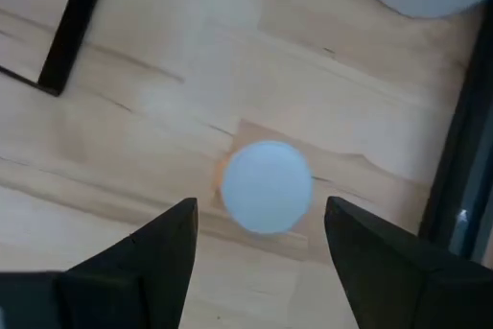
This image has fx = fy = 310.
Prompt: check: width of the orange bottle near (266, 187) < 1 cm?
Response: no

